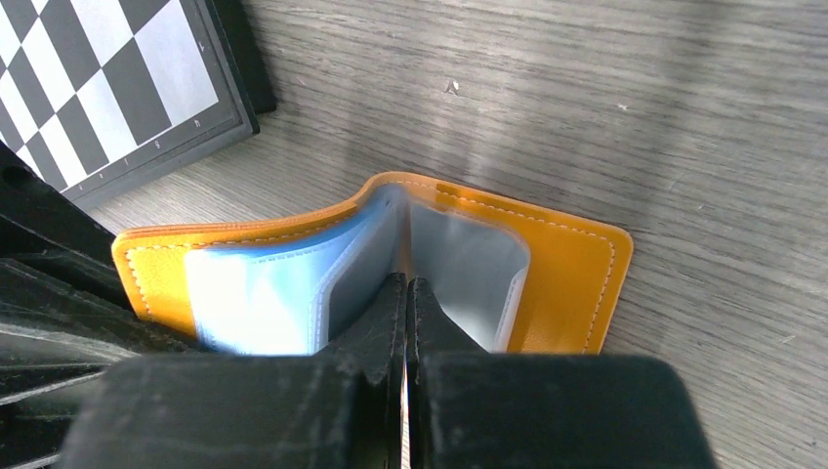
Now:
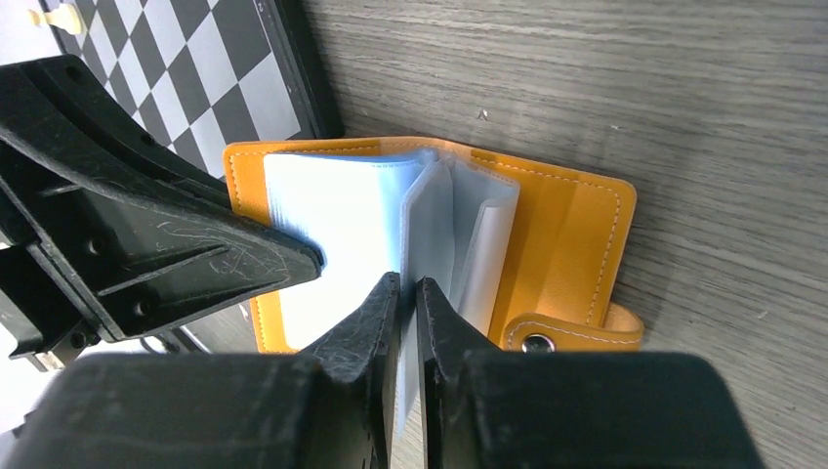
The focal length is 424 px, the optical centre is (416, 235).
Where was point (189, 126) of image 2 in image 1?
[76, 93]
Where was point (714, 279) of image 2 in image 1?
[732, 296]
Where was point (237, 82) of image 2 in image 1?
[133, 36]
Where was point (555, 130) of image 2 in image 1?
[545, 109]
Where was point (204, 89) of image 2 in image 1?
[90, 45]
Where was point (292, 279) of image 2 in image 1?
hidden
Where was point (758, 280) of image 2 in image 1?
[787, 299]
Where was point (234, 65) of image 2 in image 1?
[128, 15]
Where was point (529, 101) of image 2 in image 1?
[514, 70]
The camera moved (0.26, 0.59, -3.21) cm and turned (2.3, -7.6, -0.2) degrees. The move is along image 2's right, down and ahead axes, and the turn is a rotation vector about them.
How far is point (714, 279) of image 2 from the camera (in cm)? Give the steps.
Same point in image 1: (732, 296)
Lens distortion: small
Corrected for the turn = (732, 296) rotated by (-2.3, 7.6, 0.2) degrees = (832, 323)
Shift in x = 832 − 714 = 118 px
Pixels from centre = 832 − 416 = 416 px
Depth = (focal length × move right − pixels from centre × move ahead) / shift = (424 × 0.26 − 416 × (-3.21)) / 118 = (110.24 − (-1335.36)) / 118 = 1445.6 / 118 = 12.3 cm
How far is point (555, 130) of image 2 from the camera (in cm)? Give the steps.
Same point in image 1: (545, 109)
Lens distortion: small
Corrected for the turn = (545, 109) rotated by (-2.3, 7.6, 0.2) degrees = (608, 122)
Shift in x = 608 − 555 = 53 px
Pixels from centre = 608 − 416 = 192 px
Depth = (focal length × move right − pixels from centre × move ahead) / shift = (424 × 0.26 − 192 × (-3.21)) / 53 = (110.24 − (-616.32)) / 53 = 726.56 / 53 = 13.7 cm
